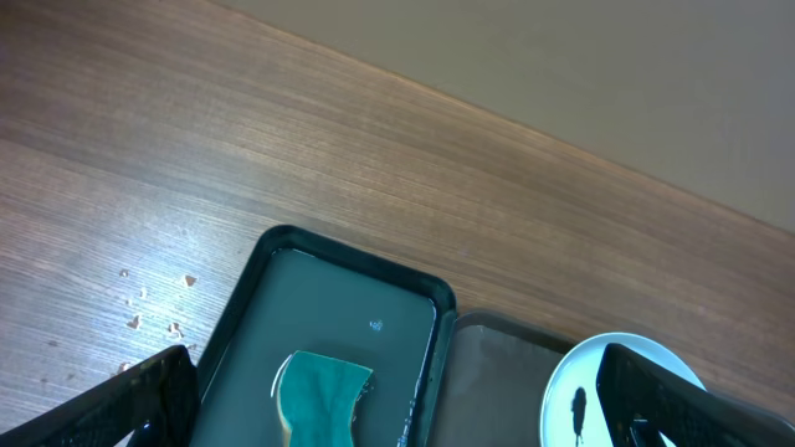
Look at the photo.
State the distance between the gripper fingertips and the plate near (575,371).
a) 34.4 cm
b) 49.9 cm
a
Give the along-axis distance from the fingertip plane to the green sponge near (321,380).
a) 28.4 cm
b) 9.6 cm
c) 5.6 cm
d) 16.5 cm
d
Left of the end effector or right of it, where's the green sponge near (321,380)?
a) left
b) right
a
